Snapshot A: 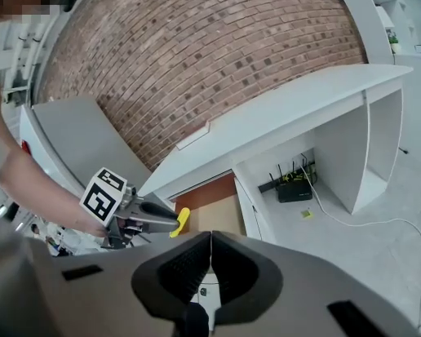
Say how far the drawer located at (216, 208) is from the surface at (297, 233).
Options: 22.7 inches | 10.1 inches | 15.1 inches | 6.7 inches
22.7 inches
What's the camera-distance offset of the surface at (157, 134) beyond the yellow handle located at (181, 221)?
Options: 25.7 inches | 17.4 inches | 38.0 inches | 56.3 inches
25.7 inches
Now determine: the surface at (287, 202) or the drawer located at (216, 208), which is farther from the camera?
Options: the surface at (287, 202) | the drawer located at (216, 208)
the surface at (287, 202)
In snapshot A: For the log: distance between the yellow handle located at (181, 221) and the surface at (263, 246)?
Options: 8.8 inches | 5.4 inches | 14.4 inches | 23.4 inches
8.8 inches
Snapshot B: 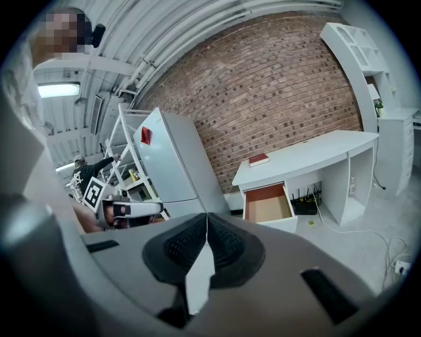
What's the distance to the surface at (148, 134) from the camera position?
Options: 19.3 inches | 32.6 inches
32.6 inches
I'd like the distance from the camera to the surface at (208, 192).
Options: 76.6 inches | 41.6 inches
41.6 inches
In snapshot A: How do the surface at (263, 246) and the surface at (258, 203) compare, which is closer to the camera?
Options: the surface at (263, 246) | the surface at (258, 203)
the surface at (263, 246)
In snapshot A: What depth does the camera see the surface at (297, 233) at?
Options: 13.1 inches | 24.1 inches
24.1 inches
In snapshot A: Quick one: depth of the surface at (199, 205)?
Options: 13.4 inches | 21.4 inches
21.4 inches
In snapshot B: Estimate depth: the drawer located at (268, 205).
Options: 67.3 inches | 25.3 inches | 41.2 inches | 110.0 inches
25.3 inches
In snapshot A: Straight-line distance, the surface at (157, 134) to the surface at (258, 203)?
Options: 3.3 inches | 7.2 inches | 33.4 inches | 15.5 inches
33.4 inches
